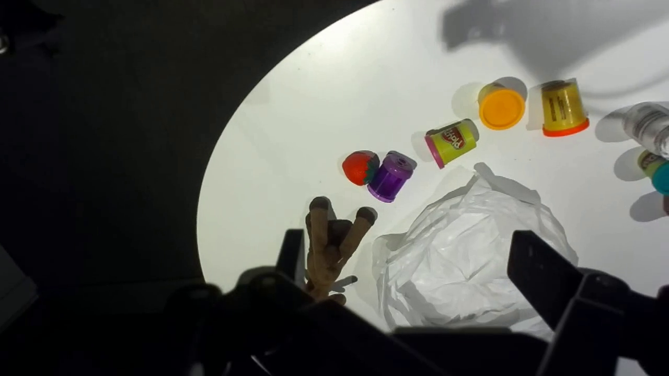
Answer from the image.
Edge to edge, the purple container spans 41 millimetres.
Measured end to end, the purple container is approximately 74 millimetres.
